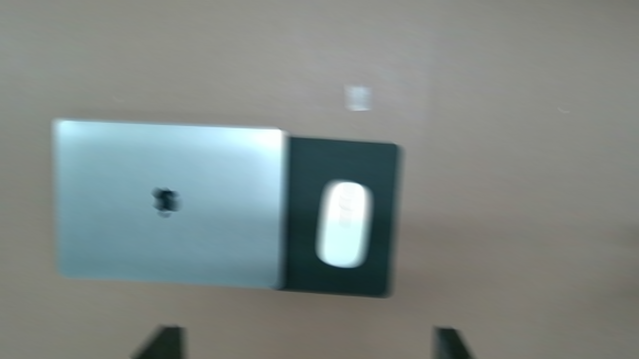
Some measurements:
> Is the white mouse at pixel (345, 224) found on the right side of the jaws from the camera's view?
Yes
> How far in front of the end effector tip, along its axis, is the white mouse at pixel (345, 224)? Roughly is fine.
39 centimeters
